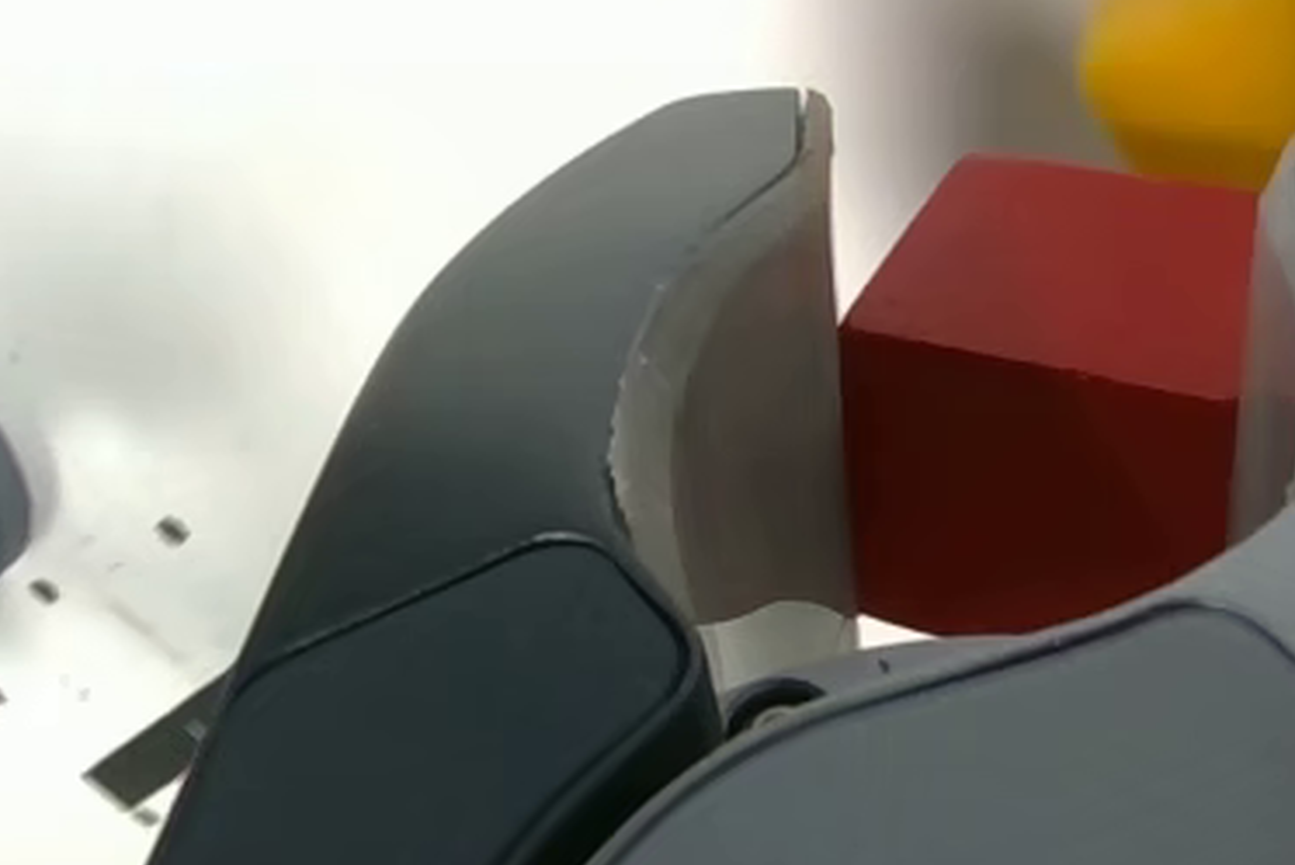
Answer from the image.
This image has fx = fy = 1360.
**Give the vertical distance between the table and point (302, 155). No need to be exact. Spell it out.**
Zero centimetres.

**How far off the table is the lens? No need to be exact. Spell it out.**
Twenty-two centimetres.

